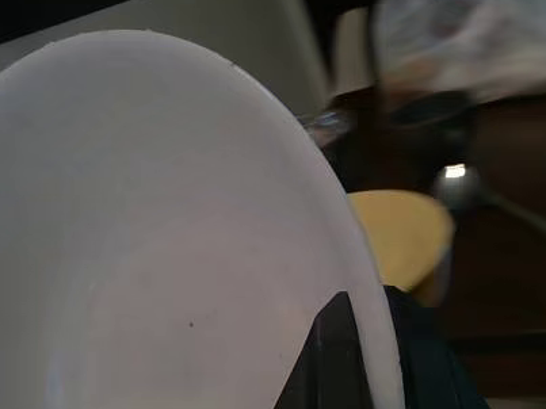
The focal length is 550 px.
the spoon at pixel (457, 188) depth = 0.45 m
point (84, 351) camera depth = 0.15 m
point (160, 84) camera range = 0.11 m
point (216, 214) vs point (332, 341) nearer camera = Point (332, 341)
